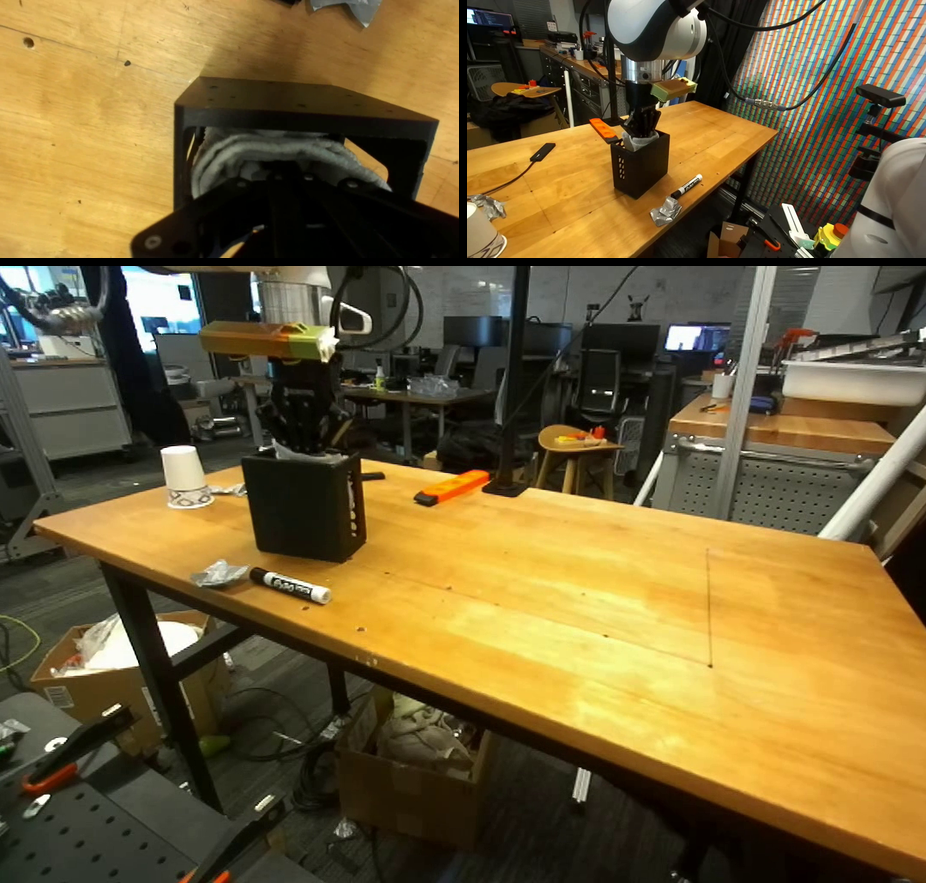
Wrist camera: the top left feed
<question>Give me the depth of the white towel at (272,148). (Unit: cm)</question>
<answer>14.4 centimeters.</answer>
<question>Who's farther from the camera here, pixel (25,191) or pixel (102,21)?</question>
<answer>Pixel (25,191).</answer>
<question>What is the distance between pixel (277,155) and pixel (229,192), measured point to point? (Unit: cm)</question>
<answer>4.4 centimeters.</answer>
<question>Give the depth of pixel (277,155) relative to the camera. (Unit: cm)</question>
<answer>14.5 centimeters.</answer>
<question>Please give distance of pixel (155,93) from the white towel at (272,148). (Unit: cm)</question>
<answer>15.6 centimeters.</answer>
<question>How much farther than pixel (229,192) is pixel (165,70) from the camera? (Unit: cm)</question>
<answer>13.8 centimeters.</answer>
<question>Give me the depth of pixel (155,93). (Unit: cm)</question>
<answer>25.8 centimeters.</answer>
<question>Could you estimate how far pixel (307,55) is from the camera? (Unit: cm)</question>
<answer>25.0 centimeters.</answer>
